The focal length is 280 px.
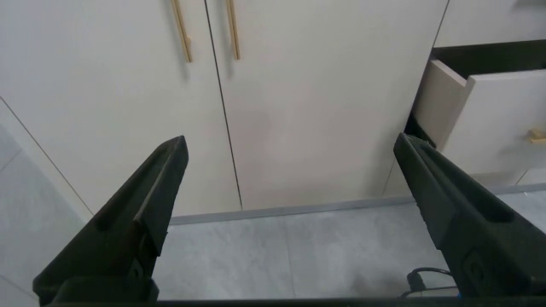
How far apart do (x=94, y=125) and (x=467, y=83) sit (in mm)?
686

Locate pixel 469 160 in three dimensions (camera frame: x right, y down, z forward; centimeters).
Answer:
(41.0, 0.9, 57.4)

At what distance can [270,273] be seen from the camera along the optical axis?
2.452ft

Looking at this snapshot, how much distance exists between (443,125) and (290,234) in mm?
496

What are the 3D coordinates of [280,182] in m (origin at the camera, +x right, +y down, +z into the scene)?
(0.022, 0.068, 0.716)

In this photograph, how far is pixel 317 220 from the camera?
0.86m

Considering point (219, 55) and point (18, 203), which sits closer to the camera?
point (219, 55)

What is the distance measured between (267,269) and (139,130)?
48.0 centimetres

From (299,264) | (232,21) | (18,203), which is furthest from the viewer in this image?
(299,264)

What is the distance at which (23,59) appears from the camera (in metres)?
0.46

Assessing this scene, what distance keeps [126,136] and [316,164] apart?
0.43 meters

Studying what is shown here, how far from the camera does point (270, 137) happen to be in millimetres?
615

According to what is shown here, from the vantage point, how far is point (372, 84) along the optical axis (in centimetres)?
55.2

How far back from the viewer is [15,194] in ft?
1.81

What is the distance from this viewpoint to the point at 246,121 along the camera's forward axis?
0.58 meters

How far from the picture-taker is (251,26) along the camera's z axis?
0.46 meters

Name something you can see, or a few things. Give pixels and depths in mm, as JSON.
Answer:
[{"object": "grey floor", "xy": [290, 256], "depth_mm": 779}, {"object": "cabinet doors", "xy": [256, 102], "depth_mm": 551}]

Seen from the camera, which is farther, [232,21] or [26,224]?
[26,224]
